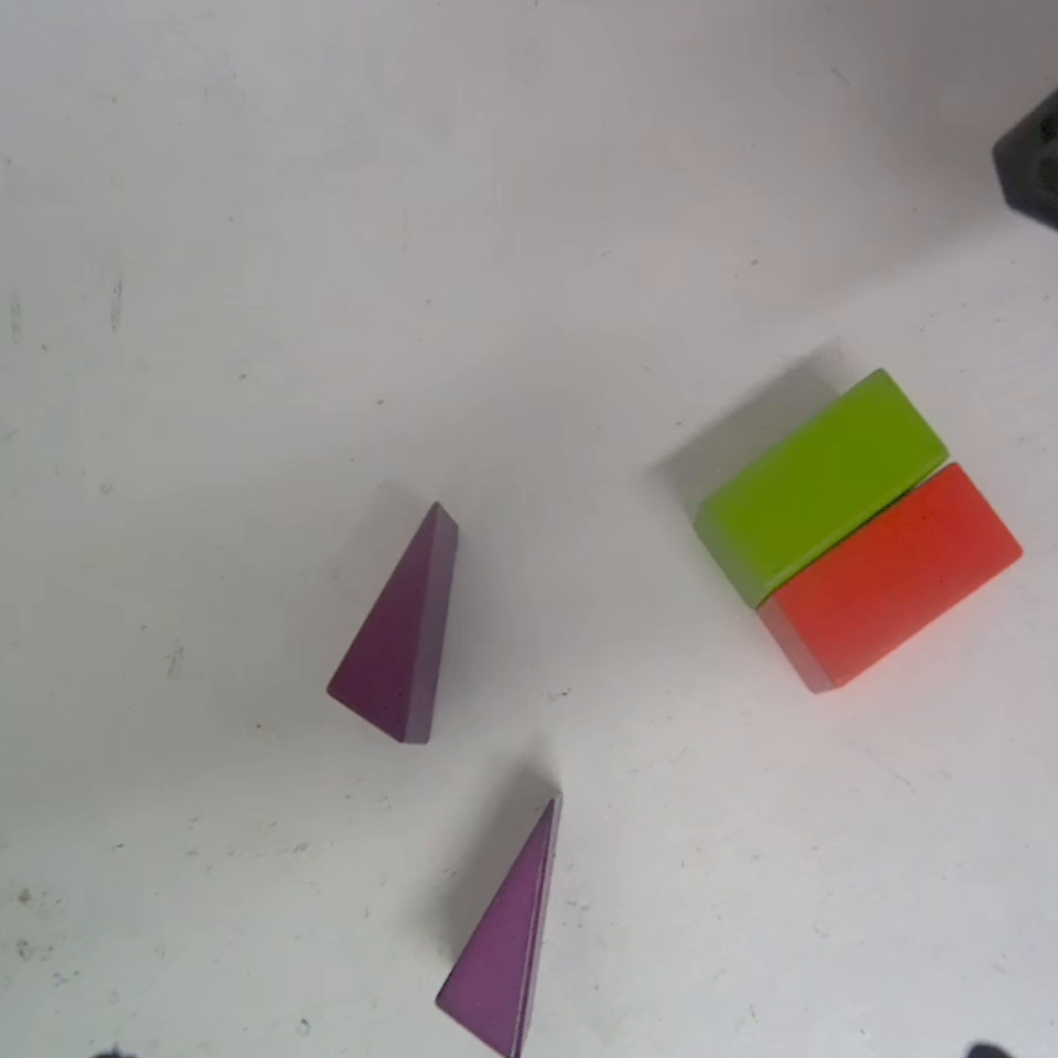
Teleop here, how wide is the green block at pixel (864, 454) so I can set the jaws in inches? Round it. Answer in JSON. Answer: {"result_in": 1}
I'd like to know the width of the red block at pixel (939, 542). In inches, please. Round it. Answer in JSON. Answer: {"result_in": 1}
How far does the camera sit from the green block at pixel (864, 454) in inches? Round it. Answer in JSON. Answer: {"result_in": 9}
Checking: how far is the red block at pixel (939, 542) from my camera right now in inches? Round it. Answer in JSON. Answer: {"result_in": 9}
